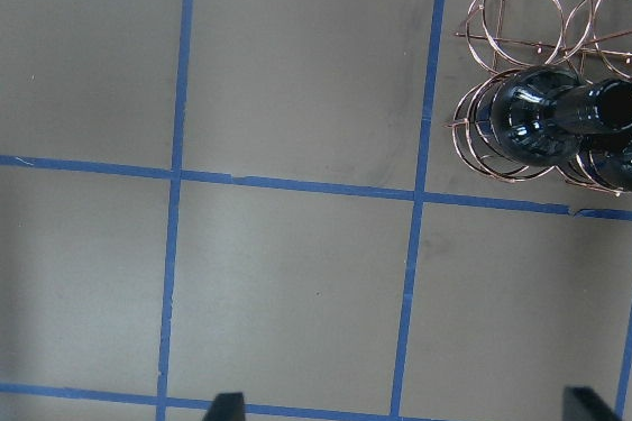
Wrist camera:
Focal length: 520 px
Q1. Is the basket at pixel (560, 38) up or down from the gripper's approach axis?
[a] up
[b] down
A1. [a] up

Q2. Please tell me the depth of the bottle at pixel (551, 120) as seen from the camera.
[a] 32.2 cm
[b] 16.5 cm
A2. [a] 32.2 cm

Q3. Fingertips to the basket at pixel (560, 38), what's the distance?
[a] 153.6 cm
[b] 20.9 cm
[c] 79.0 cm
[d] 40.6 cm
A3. [d] 40.6 cm

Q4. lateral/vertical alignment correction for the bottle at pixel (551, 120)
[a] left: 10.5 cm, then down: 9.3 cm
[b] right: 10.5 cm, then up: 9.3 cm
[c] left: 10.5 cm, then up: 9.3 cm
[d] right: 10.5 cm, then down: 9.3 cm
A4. [b] right: 10.5 cm, then up: 9.3 cm

